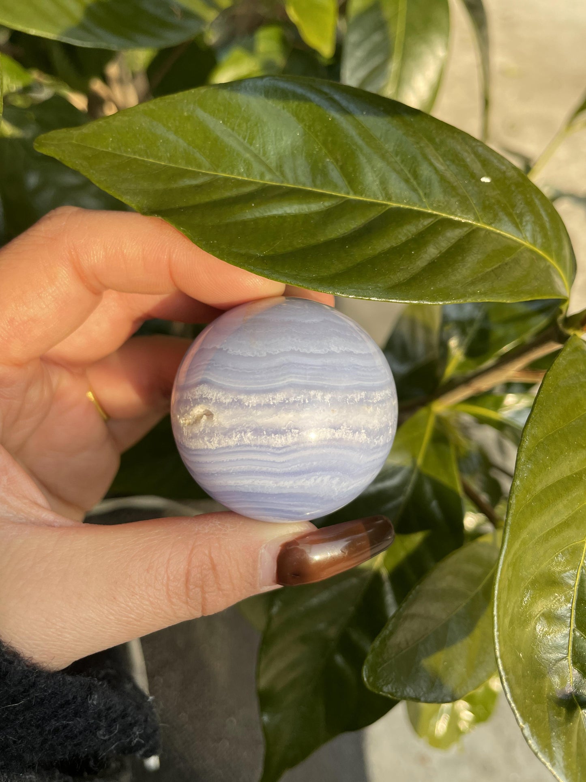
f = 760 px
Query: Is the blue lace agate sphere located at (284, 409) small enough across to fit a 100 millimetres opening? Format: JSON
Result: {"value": true}
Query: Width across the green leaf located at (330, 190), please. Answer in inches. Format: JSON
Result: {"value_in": 1.5}
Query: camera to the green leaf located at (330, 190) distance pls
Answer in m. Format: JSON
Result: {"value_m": 0.154}
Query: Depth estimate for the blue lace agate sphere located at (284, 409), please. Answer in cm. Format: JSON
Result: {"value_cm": 15.4}
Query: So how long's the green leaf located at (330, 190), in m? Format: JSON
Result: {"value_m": 0.108}
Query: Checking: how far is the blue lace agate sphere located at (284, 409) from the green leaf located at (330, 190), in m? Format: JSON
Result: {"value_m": 0.045}
